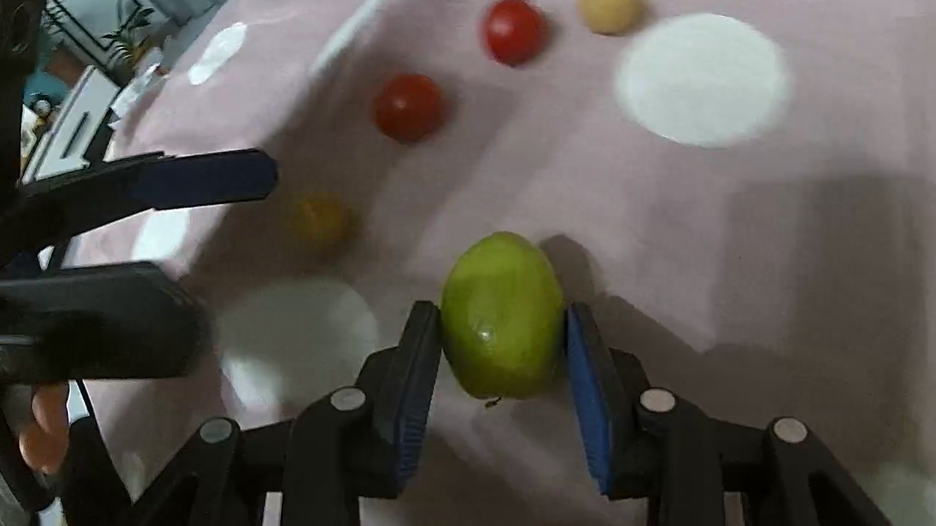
If a cloth were dragged sideways across the view toward the left, which would be the final one it met, the small yellow fruit at (323, 221) or the green oval fruit at (502, 306)?
The small yellow fruit

If a person looks straight into the lens, is the small yellow fruit at (323, 221) on their left side relative to the green oval fruit at (502, 306)?
No

To focus on the green oval fruit at (502, 306) instead of the small yellow fruit at (323, 221), should a photographer set the lens nearer or farther?
Nearer

